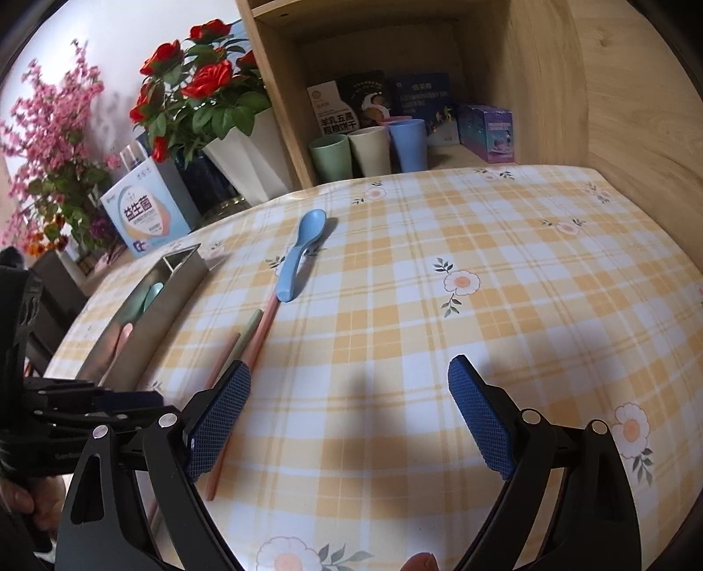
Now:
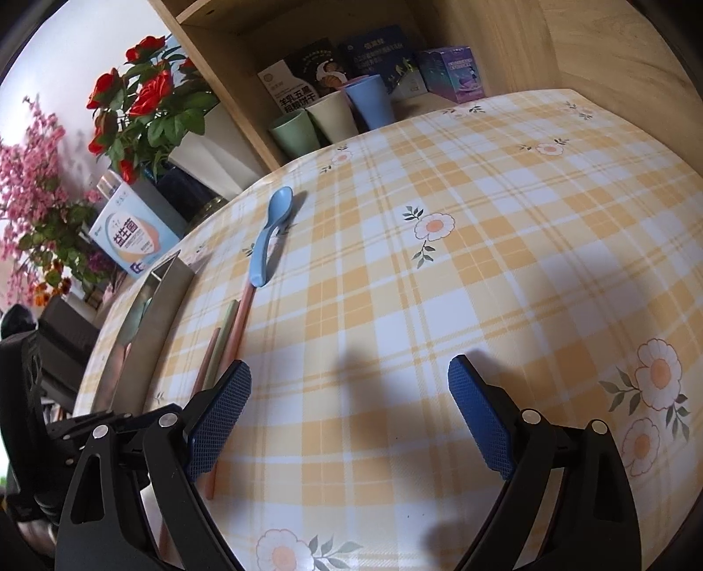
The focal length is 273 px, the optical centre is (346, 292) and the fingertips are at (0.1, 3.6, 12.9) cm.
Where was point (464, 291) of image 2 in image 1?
[483, 344]
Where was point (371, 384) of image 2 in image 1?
[396, 413]
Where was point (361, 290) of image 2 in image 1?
[391, 326]
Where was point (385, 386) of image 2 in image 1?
[409, 416]
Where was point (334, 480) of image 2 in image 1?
[351, 495]
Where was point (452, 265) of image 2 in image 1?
[475, 321]
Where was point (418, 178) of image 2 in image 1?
[449, 233]
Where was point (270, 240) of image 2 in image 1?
[301, 259]
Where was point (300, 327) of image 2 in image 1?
[327, 350]
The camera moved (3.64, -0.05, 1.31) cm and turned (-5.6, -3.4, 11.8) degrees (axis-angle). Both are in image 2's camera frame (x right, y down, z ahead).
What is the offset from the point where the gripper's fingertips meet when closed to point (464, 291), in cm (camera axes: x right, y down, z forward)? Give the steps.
In image 1: (483, 344)
Lens distortion: too large to triangulate
Depth by eye ≈ 14.3 cm
Right of the camera ≈ 6.6 cm
Down from the camera ≈ 0.0 cm
From the fingertips = (right, down, depth) − fingertips = (6.6, 0.0, 14.3) − (0.1, 3.6, 12.9) = (6.5, -3.6, 1.4) cm
Between the fingers? no
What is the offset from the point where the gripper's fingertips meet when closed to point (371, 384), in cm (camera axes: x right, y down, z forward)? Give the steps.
In image 1: (396, 413)
Lens distortion: too large to triangulate
Depth by eye ≈ 13.5 cm
Right of the camera ≈ 1.3 cm
Down from the camera ≈ 4.8 cm
From the fingertips = (right, down, depth) − fingertips = (1.3, 4.8, 13.5) − (0.1, 3.6, 12.9) = (1.2, 1.2, 0.6) cm
Between the fingers? maybe
